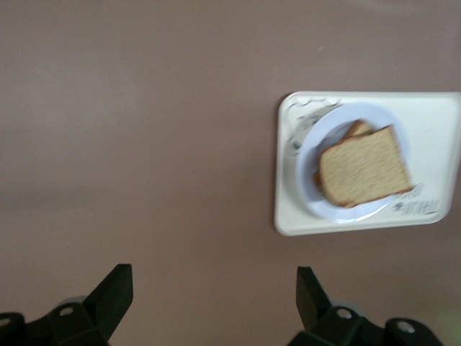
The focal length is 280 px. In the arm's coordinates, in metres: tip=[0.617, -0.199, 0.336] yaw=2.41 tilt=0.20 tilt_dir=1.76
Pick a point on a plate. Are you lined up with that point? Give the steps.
Plate: at (330, 129)
Spot straight below the gripper: (196, 172)
Offset right in the image ≈ 0.247 m
Offset up in the image ≈ 0.071 m
Image right, in the arm's axes = (cos(yaw), sin(yaw)) = (cos(2.41), sin(2.41)) = (-0.744, 0.668)
Image up, in the arm's axes = (-sin(yaw), cos(yaw)) = (-0.668, -0.744)
Move = offset right * image right + offset up * image up = 0.247 * (-0.744, 0.668) + 0.071 * (-0.668, -0.744) = (-0.231, 0.112) m
New position = tip + move = (0.617, -0.199) + (-0.231, 0.112) = (0.386, -0.087) m
Length of the move = sqrt((-0.231)^2 + 0.112^2) = 0.257 m
Lined up (within 0.02 m)? 0.257 >= 0.02, so no
